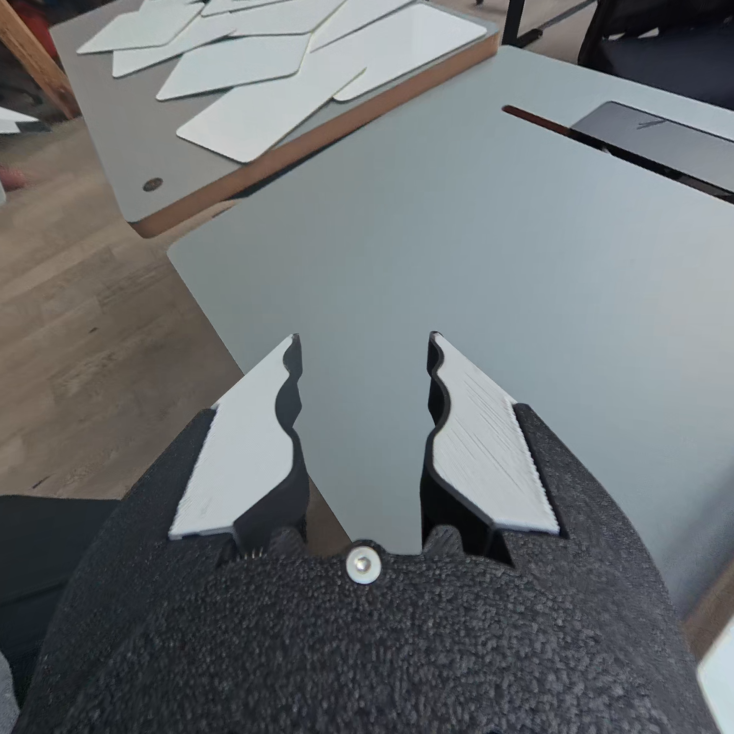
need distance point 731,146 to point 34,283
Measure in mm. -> roughly 2585 mm
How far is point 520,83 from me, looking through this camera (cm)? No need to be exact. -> roughly 54 cm
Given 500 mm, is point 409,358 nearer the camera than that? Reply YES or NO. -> YES
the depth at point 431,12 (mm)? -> roughly 636 mm
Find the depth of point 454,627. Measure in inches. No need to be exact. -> roughly 2 in
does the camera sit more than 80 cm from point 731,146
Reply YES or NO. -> NO
